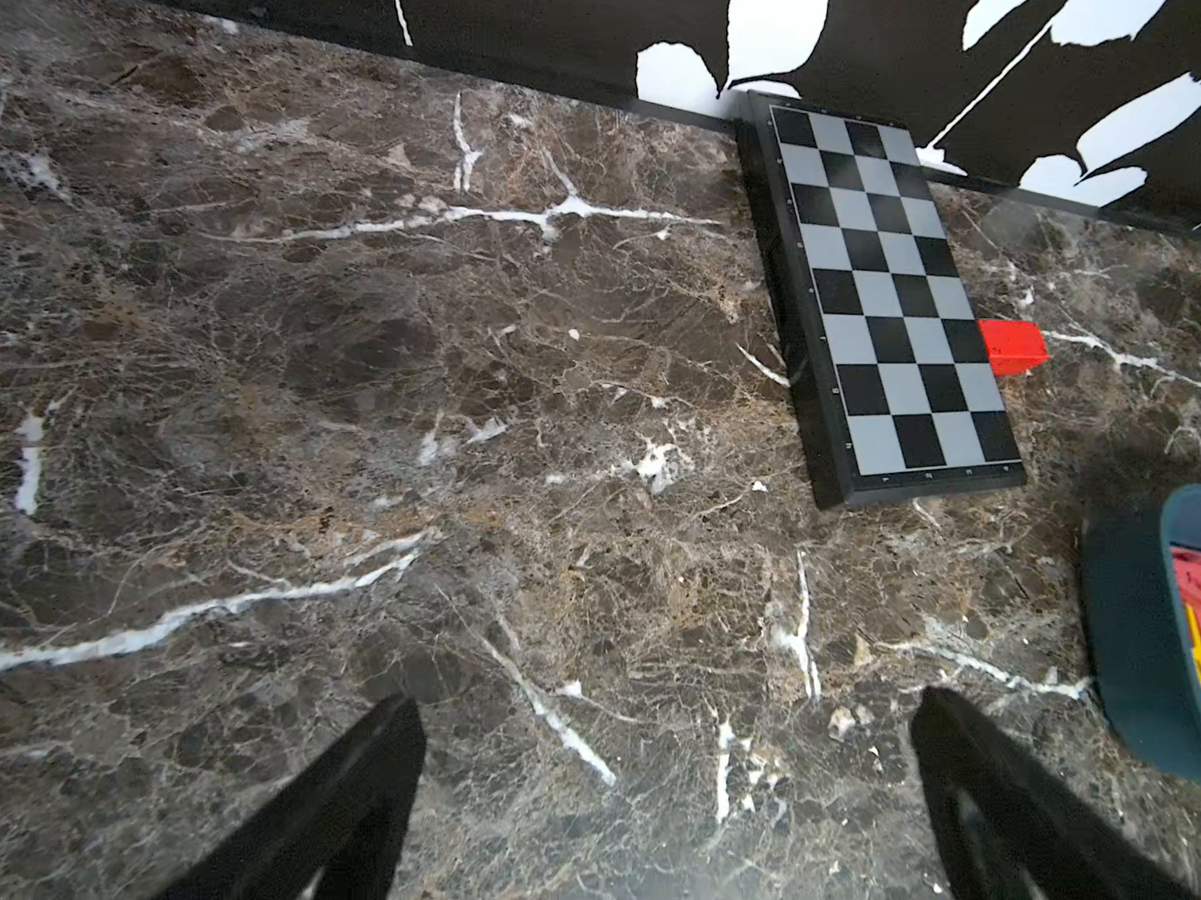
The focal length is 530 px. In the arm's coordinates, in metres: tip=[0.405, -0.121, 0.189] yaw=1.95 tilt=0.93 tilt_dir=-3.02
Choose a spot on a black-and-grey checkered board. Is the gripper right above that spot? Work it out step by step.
Black-and-grey checkered board: pixel (925, 411)
Going straight down, the gripper lands at: (546, 683)
Offset right in the image ≈ 0.217 m
Offset up in the image ≈ 0.141 m
Image right, in the arm's axes = (cos(yaw), sin(yaw)) = (cos(1.95), sin(1.95)) = (-0.370, 0.929)
Image up, in the arm's axes = (-sin(yaw), cos(yaw)) = (-0.929, -0.370)
Move = offset right * image right + offset up * image up = 0.217 * (-0.370, 0.929) + 0.141 * (-0.929, -0.370) = (-0.211, 0.149) m
Goal = tip + move = (0.405, -0.121) + (-0.211, 0.149) = (0.194, 0.028) m
Distance to move = sqrt((-0.211)^2 + 0.149^2) = 0.258 m
Lined up (within 0.02 m)? 0.258 >= 0.02, so no
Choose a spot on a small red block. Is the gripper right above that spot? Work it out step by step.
Small red block: pixel (1015, 339)
Going straight down, the gripper lands at: (546, 683)
Offset right in the image ≈ 0.311 m
Offset up in the image ≈ 0.205 m
Image right, in the arm's axes = (cos(yaw), sin(yaw)) = (cos(1.95), sin(1.95)) = (-0.370, 0.929)
Image up, in the arm's axes = (-sin(yaw), cos(yaw)) = (-0.929, -0.370)
Move = offset right * image right + offset up * image up = 0.311 * (-0.370, 0.929) + 0.205 * (-0.929, -0.370) = (-0.306, 0.213) m
Goal = tip + move = (0.405, -0.121) + (-0.306, 0.213) = (0.099, 0.092) m
Distance to move = sqrt((-0.306)^2 + 0.213^2) = 0.373 m
Lined up (within 0.02 m)? 0.373 >= 0.02, so no
